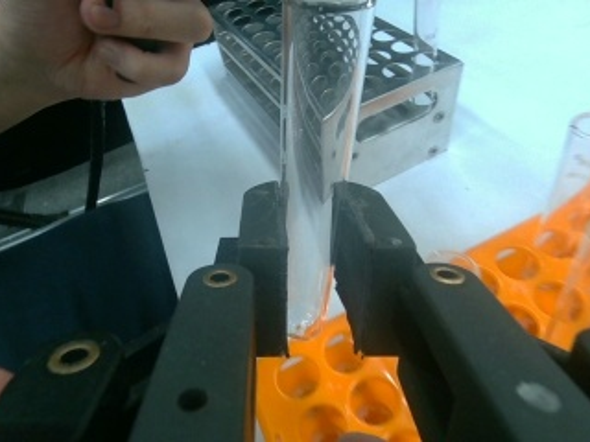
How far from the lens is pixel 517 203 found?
27.1 centimetres

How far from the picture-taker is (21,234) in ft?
4.230

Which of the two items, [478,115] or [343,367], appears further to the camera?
[478,115]

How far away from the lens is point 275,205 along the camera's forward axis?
3.65 inches

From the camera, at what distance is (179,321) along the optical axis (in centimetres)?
6.2

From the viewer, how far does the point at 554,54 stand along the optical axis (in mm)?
377

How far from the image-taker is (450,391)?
62 mm

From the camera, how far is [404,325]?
77 millimetres

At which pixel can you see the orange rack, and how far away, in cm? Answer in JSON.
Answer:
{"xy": [526, 267], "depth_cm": 19.0}

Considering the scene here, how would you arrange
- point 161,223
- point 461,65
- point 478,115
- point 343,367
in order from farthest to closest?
point 478,115 → point 161,223 → point 461,65 → point 343,367

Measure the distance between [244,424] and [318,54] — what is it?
6.4cm

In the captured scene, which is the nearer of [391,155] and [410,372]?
[410,372]

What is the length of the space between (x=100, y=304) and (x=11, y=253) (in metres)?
0.106

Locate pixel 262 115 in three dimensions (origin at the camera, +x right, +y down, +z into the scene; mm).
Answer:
(-31, -102, 383)

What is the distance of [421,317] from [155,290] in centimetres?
30.3

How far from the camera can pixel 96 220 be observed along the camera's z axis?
376mm

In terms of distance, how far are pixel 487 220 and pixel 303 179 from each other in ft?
0.712

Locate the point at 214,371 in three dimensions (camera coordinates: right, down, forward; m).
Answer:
(-0.011, 0.020, 0.053)
